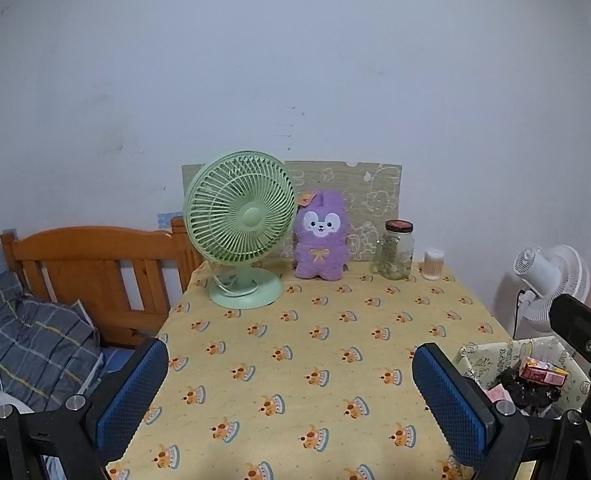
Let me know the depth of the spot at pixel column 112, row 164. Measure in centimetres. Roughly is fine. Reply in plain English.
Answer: The spot at pixel column 112, row 164 has a depth from the camera of 74 cm.
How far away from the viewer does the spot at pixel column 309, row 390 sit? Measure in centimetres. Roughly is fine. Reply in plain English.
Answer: Along the camera's viewing axis, the spot at pixel column 309, row 390 is 40 cm out.
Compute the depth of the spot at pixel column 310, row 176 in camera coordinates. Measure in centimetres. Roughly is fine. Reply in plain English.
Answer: From the lens, the spot at pixel column 310, row 176 is about 76 cm away.
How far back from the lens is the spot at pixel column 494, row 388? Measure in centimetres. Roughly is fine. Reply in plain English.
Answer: From where the picture was taken, the spot at pixel column 494, row 388 is about 28 cm away.
